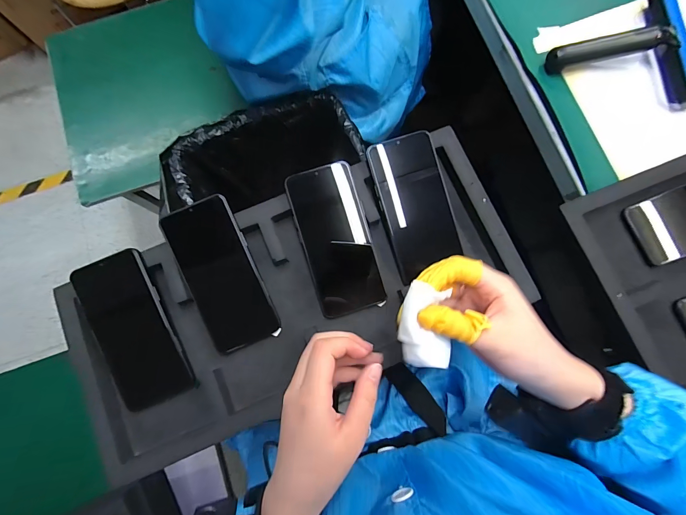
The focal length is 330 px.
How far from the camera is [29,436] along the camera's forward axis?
0.619 m

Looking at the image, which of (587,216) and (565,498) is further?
(587,216)

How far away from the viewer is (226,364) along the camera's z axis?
0.371 m

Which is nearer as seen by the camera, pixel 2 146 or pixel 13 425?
pixel 13 425

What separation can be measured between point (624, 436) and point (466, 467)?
0.126m

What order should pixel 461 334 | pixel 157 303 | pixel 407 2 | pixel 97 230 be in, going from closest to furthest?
pixel 461 334 < pixel 157 303 < pixel 407 2 < pixel 97 230

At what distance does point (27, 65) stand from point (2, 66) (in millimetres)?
81

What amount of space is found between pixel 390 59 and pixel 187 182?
16.14 inches

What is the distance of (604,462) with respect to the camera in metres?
0.264

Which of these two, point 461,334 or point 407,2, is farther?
point 407,2

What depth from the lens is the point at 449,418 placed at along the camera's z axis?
0.434m

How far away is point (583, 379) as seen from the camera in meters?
0.253

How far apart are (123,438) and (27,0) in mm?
1477

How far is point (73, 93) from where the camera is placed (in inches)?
27.97

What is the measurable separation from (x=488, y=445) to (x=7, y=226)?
157.3 centimetres

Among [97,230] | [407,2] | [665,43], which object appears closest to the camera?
[665,43]

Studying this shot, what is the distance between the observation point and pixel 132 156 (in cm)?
69.0

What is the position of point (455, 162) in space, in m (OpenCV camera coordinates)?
(0.131, -0.110, 0.386)

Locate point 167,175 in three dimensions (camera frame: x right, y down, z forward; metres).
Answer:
(-0.295, -0.138, 0.559)

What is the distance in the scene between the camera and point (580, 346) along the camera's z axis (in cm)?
98.9

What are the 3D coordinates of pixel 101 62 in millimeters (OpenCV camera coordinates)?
(-533, -429, 734)

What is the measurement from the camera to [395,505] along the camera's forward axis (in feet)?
0.898

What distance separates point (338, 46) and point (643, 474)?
620 millimetres
